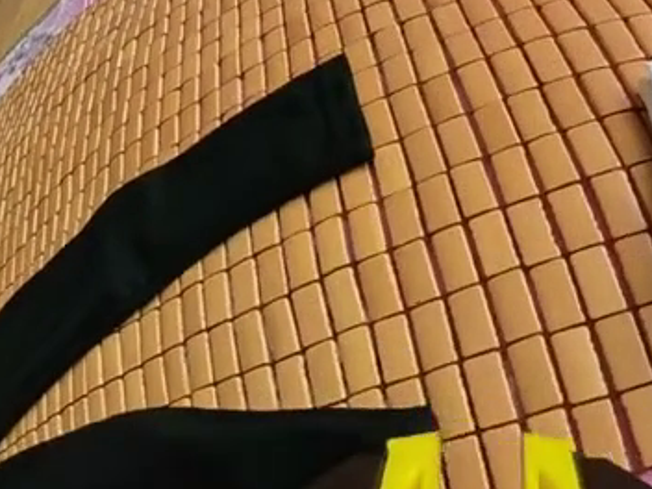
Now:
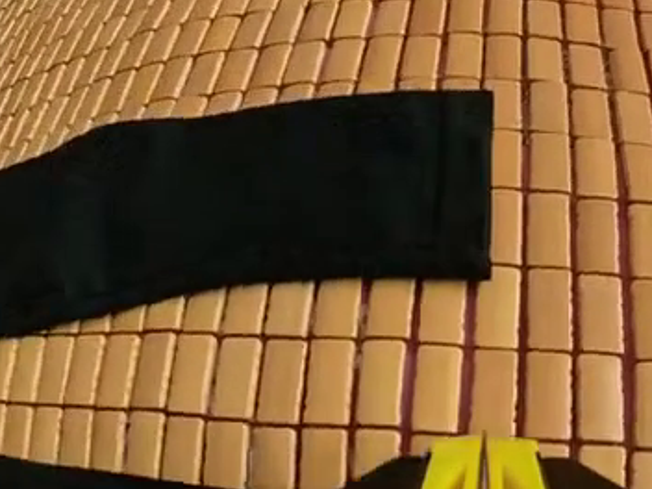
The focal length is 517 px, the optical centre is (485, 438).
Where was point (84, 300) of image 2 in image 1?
[137, 294]
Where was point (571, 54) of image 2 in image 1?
[396, 3]
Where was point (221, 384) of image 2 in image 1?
[237, 296]
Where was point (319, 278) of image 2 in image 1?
[277, 207]
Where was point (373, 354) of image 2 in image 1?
[321, 231]
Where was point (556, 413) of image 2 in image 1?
[446, 209]
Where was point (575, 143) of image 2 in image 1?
[412, 54]
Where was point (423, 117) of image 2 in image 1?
[303, 87]
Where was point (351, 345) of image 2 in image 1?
[307, 232]
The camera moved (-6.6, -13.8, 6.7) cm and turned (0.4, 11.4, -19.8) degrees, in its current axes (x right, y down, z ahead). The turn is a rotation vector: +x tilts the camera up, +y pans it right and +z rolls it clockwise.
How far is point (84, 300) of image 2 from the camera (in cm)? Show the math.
In image 1: (137, 294)
Lens distortion: too large to triangulate
Depth ≈ 23.6 cm
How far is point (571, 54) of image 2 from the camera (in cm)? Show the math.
In image 1: (396, 3)
Lens distortion: too large to triangulate
Depth ≈ 26.3 cm
